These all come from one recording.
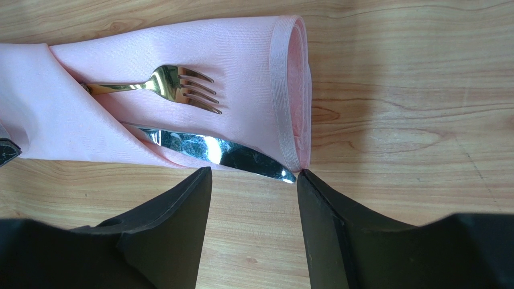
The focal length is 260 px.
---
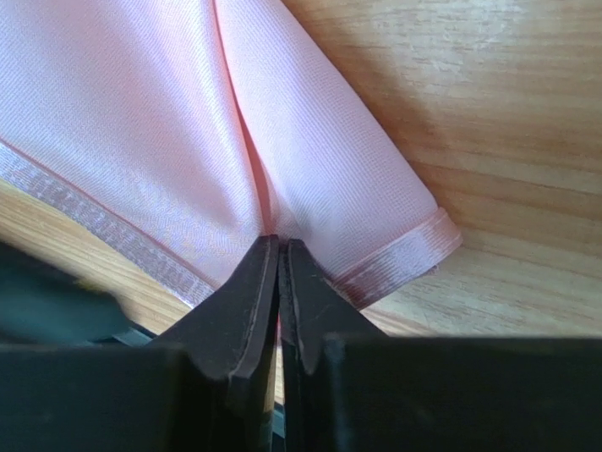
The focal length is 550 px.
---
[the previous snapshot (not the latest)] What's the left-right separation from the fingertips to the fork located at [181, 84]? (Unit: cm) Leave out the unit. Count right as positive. -4.2
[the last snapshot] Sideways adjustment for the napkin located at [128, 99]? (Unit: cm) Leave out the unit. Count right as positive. -4.1
